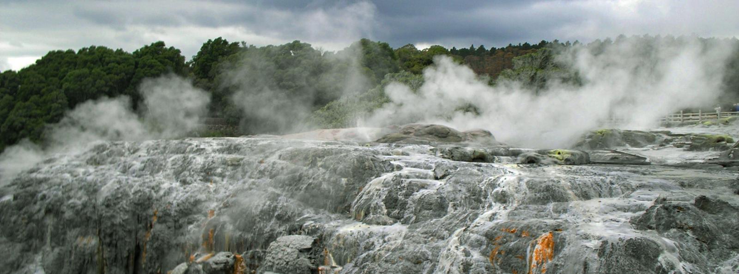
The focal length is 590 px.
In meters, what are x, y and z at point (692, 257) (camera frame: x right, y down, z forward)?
(4.04, 1.51, 7.43)

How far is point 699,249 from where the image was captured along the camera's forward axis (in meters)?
7.70

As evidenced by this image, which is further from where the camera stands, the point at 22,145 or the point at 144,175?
the point at 22,145

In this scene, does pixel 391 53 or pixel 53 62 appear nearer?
pixel 53 62

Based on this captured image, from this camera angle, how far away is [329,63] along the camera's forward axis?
1492 inches

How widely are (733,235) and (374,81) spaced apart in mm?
29344

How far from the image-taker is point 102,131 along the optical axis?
31453mm

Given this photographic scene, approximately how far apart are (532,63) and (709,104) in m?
9.60

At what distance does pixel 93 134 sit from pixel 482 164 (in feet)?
82.4

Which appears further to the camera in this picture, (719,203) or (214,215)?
(214,215)

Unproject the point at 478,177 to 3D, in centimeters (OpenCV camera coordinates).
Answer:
(212, 78, 1152)

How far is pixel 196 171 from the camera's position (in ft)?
49.2

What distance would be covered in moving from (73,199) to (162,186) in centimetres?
237

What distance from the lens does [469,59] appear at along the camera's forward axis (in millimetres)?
57000

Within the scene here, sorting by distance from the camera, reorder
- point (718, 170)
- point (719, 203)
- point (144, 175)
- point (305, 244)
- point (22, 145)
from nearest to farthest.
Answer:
point (719, 203) < point (305, 244) < point (718, 170) < point (144, 175) < point (22, 145)

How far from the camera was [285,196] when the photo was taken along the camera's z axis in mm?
12586

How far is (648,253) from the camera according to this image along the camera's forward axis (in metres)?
7.29

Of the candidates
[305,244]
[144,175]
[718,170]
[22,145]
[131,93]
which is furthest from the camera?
[131,93]

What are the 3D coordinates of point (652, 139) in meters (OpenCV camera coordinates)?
(9.81, 0.10, 20.59)

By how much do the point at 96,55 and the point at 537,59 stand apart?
26.6 metres

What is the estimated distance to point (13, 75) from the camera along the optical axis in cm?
3369

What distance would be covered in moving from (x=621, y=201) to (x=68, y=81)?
3189 centimetres

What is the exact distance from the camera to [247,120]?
3741cm
